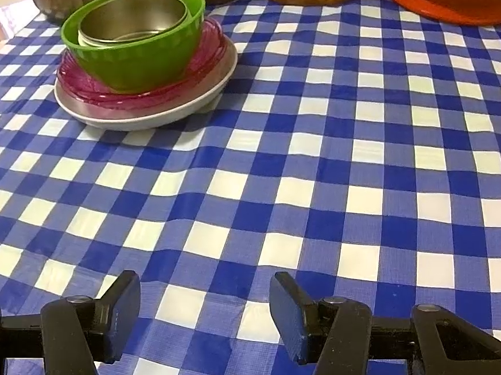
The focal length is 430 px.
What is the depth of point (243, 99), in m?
0.428
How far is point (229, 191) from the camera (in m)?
0.342
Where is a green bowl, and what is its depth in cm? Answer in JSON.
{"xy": [143, 65], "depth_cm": 38.0}
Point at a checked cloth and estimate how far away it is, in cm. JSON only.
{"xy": [379, 152], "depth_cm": 34.3}
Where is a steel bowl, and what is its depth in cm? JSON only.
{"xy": [127, 18], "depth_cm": 46.1}
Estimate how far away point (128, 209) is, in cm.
35.5
